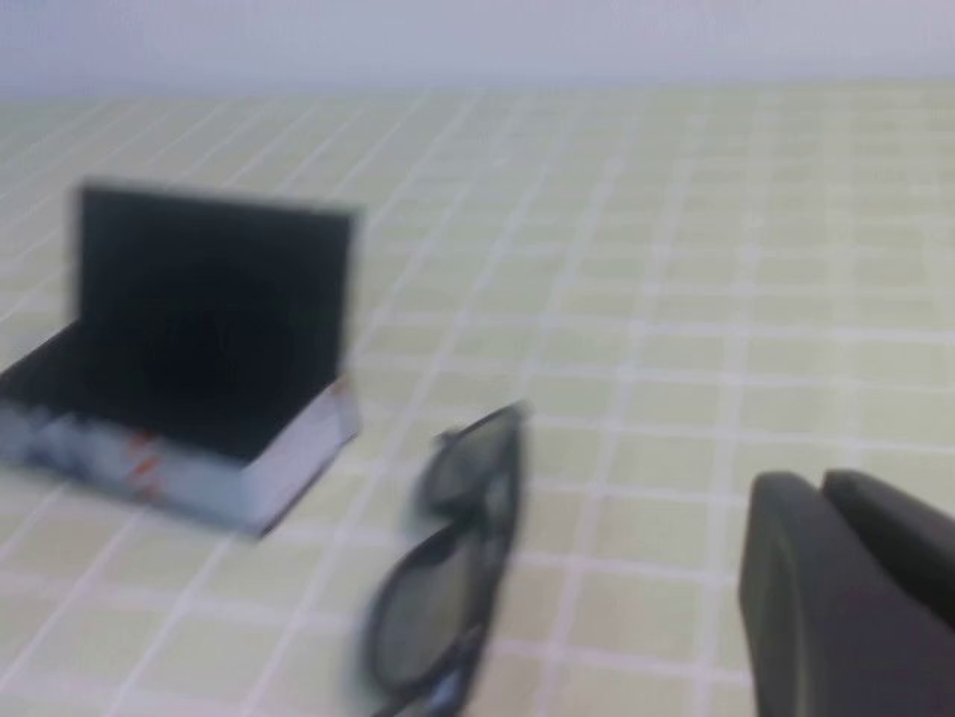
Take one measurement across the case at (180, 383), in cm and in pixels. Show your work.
Real size ≈ 14.1 cm
Opposite edges: (167, 511), (200, 197)
Apparent size = √((200 − 167)² + (511 − 197)²) = 316 px
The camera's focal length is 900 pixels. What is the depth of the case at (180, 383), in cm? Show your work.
Depth = focal length × real size / apparent size = 900 × 14.1 / 316 = 40.2 cm
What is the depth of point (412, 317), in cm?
53.4
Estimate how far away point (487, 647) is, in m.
0.333
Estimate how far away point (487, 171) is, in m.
0.694
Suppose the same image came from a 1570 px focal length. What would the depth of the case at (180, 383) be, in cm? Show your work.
Depth = focal length × real size / apparent size = 1570 × 14.1 / 316 = 70.1 cm
